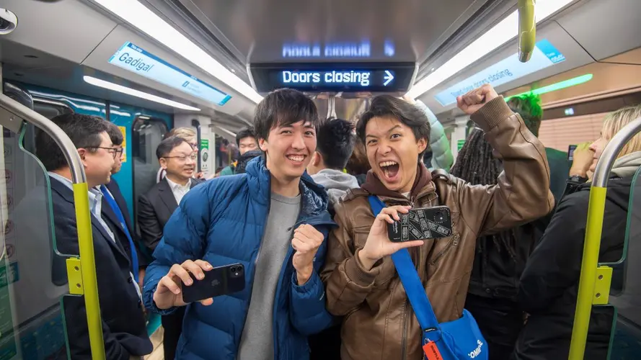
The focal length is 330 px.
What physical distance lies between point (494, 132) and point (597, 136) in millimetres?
3308

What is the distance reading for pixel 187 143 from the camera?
3680 mm

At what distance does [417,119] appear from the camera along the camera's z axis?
1.59m

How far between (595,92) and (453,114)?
81.1 inches

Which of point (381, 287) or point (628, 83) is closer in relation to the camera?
point (381, 287)

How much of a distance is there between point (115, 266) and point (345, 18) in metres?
1.97

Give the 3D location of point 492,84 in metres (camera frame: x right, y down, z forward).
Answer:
(1.81, -1.00, 3.49)

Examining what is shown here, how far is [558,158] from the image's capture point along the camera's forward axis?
2.25m

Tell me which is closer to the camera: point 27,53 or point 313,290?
point 313,290

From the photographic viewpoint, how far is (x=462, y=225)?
1.52m

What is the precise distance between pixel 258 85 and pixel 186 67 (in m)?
0.91

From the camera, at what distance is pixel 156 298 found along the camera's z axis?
4.44ft

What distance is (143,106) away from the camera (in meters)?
4.48

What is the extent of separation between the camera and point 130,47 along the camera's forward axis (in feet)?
8.18

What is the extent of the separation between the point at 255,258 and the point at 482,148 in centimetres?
142

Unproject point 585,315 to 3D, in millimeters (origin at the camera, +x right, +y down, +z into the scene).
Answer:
(993, 506, 1248)

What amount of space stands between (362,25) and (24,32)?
1.82 meters

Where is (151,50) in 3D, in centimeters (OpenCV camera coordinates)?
(-134, -103, 263)

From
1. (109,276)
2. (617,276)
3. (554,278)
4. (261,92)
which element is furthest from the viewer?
(261,92)

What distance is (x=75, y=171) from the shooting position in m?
1.27

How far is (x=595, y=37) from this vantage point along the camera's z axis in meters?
2.25

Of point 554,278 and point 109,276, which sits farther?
point 109,276

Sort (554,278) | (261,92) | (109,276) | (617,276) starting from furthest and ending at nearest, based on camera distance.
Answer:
(261,92), (109,276), (554,278), (617,276)
